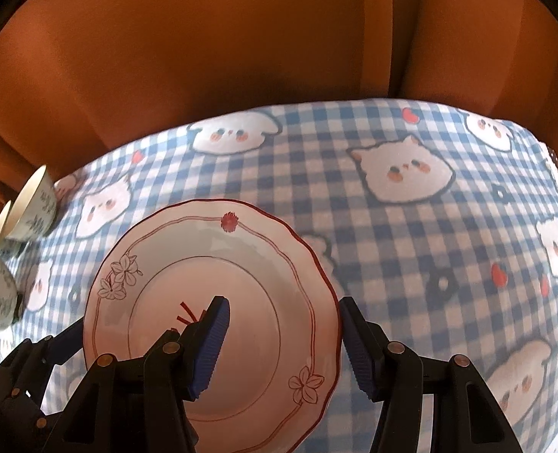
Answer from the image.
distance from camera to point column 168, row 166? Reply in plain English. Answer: Around 24 cm.
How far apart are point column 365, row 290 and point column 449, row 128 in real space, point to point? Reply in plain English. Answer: Roughly 23 cm in a straight line.
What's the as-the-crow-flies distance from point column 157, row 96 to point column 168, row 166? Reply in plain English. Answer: Somewhere around 10 cm.
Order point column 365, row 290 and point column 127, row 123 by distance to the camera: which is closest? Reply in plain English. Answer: Closer: point column 365, row 290
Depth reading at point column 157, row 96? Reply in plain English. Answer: Approximately 23 cm.
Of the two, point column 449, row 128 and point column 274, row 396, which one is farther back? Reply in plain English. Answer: Point column 449, row 128 is deeper.
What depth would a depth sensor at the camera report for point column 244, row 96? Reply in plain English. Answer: It's about 25 cm away.
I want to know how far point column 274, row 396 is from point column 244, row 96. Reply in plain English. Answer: About 28 cm, straight-line.
